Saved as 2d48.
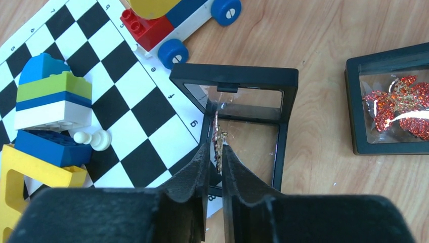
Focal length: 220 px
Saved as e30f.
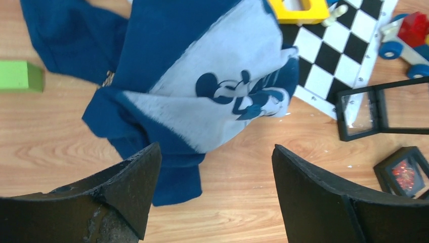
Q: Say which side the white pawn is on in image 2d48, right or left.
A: left
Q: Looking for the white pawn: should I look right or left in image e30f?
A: right
